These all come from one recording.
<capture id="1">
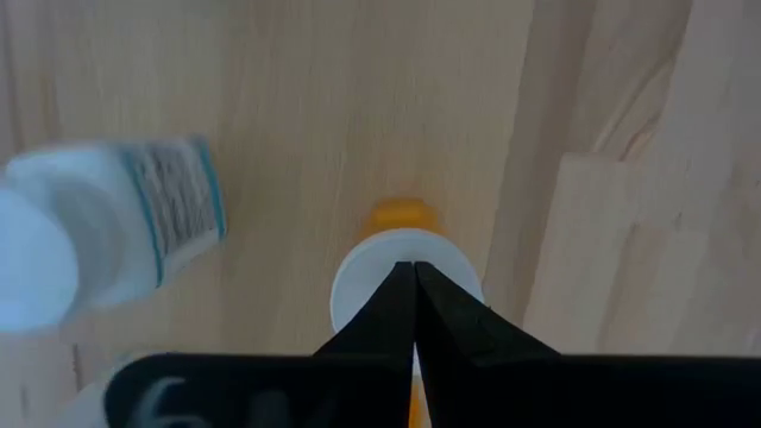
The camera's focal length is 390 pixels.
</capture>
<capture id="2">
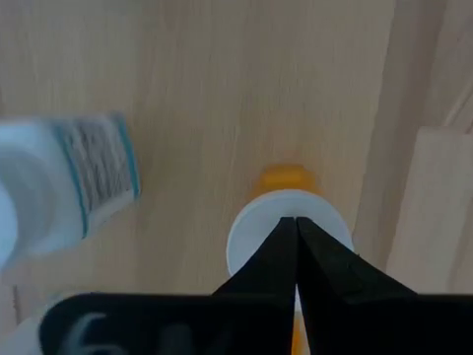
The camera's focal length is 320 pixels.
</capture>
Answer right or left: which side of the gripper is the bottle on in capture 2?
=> left
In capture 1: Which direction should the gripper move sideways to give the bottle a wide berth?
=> right
